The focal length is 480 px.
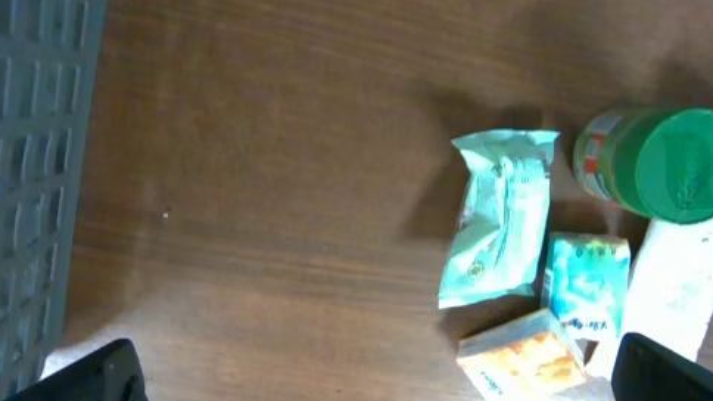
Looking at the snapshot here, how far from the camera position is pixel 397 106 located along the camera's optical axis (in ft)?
1.09

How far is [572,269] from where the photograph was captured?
1.067 ft

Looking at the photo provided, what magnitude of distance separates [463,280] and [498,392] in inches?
3.95

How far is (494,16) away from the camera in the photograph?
1.054ft

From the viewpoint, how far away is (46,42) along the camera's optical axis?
10.34 inches

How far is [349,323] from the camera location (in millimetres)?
365

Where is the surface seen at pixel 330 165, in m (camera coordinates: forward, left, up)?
(0.342, 0.018, 0.025)

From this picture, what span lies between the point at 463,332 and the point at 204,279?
199 millimetres

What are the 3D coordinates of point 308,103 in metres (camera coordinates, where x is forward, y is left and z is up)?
(0.334, 0.033, 0.067)

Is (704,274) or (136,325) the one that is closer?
(704,274)

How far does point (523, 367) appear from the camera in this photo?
332mm

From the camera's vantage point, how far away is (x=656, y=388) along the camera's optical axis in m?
0.08

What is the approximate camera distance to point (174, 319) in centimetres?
36.6

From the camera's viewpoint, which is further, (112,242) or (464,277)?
(112,242)

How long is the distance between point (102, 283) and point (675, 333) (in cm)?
42.3

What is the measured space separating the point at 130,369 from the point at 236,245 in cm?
26.1

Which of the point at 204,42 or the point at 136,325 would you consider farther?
the point at 136,325

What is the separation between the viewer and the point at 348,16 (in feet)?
1.06

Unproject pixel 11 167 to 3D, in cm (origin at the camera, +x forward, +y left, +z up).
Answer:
(25.7, 18.0, 1.7)

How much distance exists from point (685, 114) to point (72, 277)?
41.6 cm

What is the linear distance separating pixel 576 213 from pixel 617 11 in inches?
5.70

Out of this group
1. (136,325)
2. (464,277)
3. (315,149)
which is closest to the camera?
(464,277)

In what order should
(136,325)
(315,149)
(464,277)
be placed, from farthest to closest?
(136,325) → (315,149) → (464,277)
